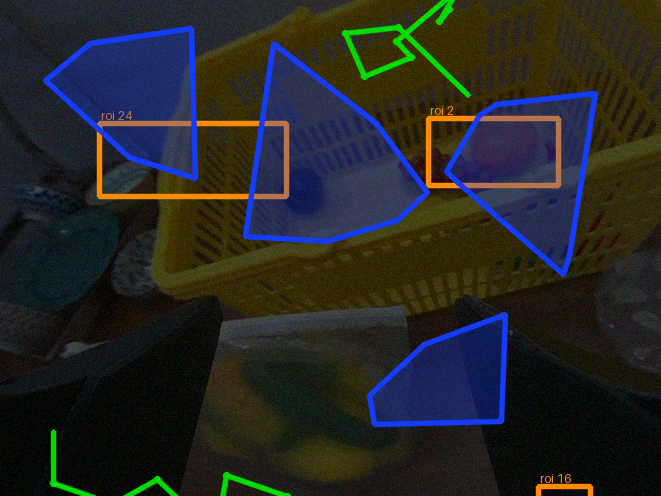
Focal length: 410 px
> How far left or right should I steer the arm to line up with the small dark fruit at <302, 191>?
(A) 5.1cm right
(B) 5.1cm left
(B) 5.1cm left
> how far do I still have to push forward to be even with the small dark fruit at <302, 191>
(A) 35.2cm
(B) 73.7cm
(A) 35.2cm
